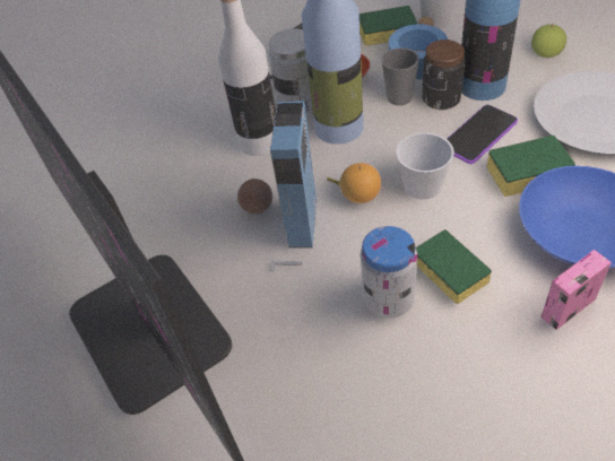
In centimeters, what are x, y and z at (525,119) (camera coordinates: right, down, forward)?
(38.1, -19.5, 113.7)

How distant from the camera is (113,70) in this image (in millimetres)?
1352

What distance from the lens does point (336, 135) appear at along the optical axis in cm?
112.6

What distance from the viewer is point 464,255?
3.034 feet

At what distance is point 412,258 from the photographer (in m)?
0.825

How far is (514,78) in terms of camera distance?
121.1 centimetres

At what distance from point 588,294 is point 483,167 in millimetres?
298

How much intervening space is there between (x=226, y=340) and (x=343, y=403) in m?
0.183

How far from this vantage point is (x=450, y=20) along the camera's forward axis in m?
1.350

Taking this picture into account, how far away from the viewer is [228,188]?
1099 mm

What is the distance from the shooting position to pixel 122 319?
93.7 cm

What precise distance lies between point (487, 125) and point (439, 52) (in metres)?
0.152

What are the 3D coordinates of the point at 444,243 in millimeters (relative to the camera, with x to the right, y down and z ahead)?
(199, 19, 942)

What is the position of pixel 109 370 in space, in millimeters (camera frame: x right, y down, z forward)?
(-268, 189, 885)

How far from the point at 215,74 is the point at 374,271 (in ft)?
2.171

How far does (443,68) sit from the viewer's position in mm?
1103
